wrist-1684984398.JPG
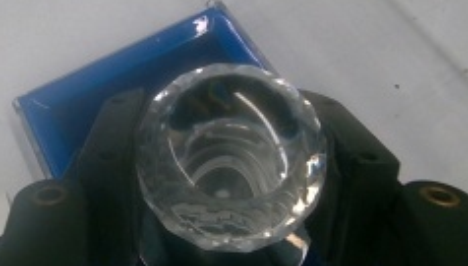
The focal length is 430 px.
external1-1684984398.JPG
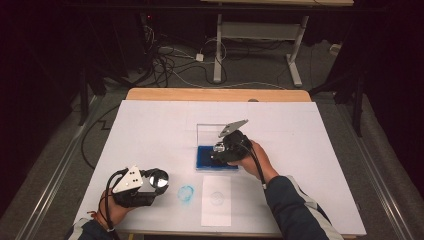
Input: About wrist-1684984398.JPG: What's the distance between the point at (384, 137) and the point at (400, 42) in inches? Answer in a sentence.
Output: The 3D distance between the point at (384, 137) and the point at (400, 42) comes to 1.8 inches.
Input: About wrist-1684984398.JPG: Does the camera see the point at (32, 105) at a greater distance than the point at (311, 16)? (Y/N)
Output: N
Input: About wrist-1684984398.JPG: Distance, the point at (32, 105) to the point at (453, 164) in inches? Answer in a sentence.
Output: The estimated distance from the point at (453, 164) to the point at (32, 105) is 6.0 inches.
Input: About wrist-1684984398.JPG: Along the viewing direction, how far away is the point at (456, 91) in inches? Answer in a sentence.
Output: Along the camera's viewing axis, the point at (456, 91) is 7.0 inches out.
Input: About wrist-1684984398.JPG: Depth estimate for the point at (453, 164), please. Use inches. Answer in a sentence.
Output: Seen from the camera, the point at (453, 164) lies at a depth of 6.5 inches.
